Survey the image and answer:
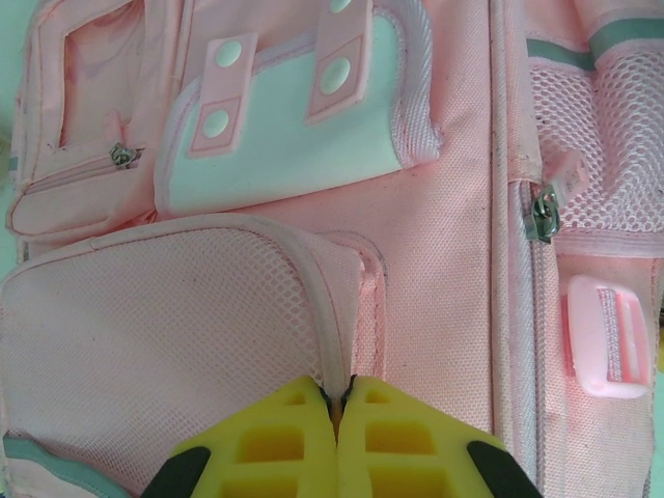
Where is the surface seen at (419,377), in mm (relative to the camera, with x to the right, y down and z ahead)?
(26, 39, 123)

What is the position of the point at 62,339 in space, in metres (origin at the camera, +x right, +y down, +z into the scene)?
(-0.090, 0.030, 0.134)

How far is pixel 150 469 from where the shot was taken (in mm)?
121

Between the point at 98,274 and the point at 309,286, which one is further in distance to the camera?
the point at 98,274

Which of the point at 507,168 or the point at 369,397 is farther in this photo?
the point at 507,168

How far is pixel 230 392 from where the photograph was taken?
0.105 meters

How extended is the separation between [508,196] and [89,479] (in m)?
0.169

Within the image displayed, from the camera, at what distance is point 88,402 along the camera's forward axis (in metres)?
0.131

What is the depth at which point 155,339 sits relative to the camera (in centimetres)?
11.5

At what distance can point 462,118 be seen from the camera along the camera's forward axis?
0.430 ft

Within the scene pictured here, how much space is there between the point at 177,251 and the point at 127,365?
0.040 metres

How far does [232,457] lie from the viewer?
0.061 metres

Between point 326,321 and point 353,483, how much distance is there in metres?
0.040

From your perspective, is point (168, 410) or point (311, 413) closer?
point (311, 413)

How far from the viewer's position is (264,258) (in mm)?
99

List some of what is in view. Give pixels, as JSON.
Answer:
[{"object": "mesh pocket", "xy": [156, 332]}]

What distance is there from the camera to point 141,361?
11.8cm

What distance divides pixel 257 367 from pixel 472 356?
0.063 meters
